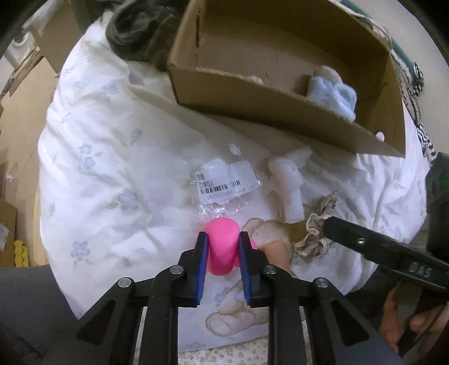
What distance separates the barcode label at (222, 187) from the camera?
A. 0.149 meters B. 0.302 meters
A.
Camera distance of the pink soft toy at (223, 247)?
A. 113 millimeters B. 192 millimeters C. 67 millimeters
A.
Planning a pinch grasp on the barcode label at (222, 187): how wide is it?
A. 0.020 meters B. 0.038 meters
B.
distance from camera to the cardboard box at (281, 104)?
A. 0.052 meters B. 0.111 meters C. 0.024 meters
B.
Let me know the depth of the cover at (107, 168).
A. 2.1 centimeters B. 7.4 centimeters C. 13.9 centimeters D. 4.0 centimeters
C.
